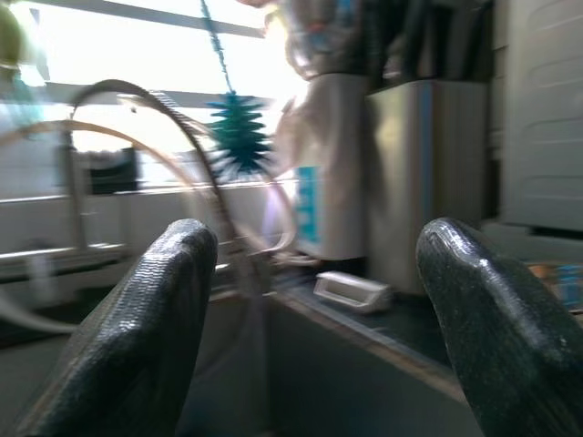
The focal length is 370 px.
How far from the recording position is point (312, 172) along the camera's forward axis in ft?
1.489

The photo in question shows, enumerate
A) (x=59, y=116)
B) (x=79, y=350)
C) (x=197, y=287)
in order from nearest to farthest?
(x=79, y=350), (x=197, y=287), (x=59, y=116)

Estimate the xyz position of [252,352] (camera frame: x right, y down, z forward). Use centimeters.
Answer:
(-5.5, 17.7, 47.5)

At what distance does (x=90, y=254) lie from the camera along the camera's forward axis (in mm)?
382

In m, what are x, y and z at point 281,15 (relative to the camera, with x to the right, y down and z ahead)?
(-0.015, -0.239, 0.421)

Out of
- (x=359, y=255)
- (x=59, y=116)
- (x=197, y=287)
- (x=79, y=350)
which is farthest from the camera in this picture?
(x=359, y=255)

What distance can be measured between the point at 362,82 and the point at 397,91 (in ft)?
0.217

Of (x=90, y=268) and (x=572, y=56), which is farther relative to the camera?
(x=572, y=56)

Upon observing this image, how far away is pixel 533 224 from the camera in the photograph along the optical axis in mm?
538

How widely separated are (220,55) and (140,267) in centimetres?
34.9

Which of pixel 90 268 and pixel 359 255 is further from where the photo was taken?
pixel 359 255

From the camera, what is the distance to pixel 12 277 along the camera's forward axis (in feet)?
1.137

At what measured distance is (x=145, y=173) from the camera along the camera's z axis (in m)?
0.450

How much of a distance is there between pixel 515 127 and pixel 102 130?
0.570m

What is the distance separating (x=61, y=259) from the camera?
36.7cm

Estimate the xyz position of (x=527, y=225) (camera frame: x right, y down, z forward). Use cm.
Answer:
(35.5, 1.0, 54.4)

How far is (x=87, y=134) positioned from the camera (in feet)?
1.251

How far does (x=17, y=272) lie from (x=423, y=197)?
0.408m

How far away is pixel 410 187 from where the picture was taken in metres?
0.370

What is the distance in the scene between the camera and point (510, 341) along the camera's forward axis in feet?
0.201

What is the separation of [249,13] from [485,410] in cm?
52.3

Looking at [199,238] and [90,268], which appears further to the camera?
[90,268]

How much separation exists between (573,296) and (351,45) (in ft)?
1.102
